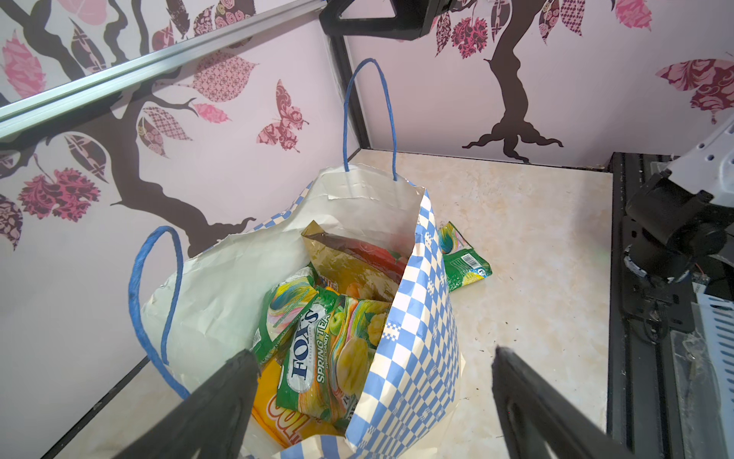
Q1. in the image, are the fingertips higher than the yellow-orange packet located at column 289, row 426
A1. Yes.

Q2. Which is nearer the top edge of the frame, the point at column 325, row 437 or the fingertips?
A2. The fingertips are closer to the top edge than the point at column 325, row 437.

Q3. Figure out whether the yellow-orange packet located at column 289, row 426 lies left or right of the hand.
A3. Left, that's it.

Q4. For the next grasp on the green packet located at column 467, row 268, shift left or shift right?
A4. I'd say right.

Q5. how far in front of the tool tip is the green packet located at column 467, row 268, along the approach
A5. 0.312 m forward.

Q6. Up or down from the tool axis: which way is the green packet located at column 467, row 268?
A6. It's down.

